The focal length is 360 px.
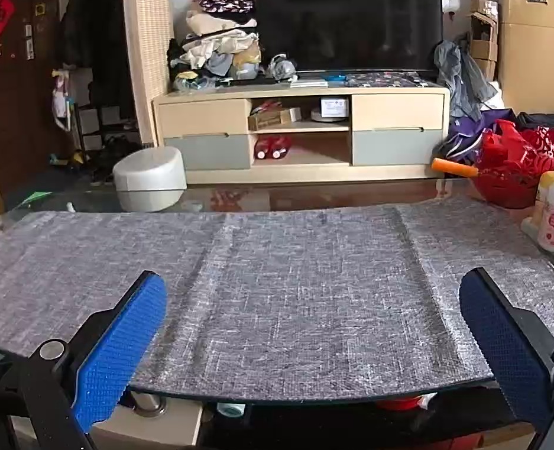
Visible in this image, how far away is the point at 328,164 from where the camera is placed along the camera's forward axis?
5.847 ft

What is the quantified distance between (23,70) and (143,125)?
1.301 m

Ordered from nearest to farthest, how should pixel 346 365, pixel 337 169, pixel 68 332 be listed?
pixel 346 365 → pixel 68 332 → pixel 337 169

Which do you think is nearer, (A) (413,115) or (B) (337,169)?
(A) (413,115)

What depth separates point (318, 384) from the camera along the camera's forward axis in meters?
0.330

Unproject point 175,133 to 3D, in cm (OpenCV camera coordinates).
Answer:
(-52.7, -45.5, 177.4)

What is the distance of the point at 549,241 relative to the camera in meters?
0.450

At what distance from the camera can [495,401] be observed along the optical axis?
1.435 ft

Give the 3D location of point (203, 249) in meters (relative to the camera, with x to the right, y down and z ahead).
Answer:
(-0.117, 0.040, 0.573)

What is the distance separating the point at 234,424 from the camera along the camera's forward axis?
46.8 centimetres

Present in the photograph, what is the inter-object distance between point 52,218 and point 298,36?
1.659 meters

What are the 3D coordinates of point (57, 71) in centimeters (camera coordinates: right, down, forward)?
(-147.7, -93.4, 192.0)

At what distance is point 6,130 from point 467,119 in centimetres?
282.8

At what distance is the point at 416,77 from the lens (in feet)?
5.657

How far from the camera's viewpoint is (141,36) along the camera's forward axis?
59.70 inches

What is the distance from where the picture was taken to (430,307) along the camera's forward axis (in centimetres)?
40.4

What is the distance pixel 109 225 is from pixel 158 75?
1.396 metres

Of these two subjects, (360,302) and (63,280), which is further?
(63,280)

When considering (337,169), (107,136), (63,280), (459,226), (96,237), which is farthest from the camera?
(107,136)

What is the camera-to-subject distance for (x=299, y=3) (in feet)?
5.748

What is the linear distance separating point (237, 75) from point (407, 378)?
1859 mm

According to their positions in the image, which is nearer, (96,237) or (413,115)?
(96,237)

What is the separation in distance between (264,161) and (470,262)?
4.876 feet
